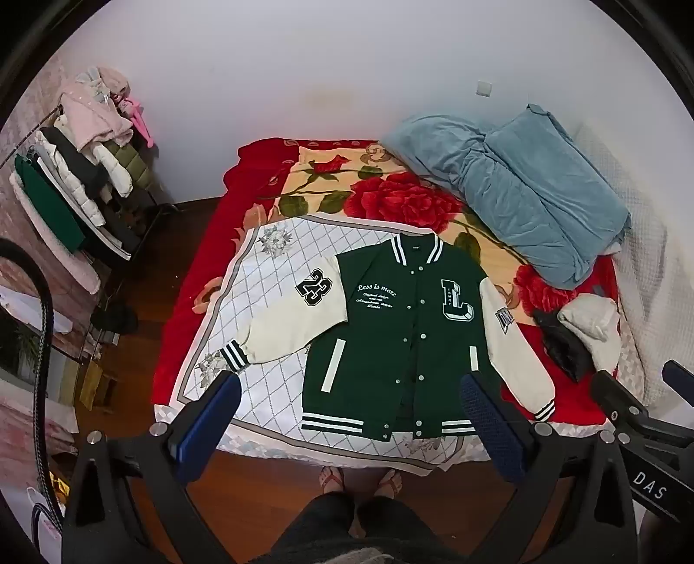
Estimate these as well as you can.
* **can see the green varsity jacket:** Yes.
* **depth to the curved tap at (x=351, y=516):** No curved tap in this image.
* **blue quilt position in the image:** (x=521, y=186)
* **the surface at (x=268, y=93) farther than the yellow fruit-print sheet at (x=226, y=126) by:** Can't see any yellow fruit-print sheet.
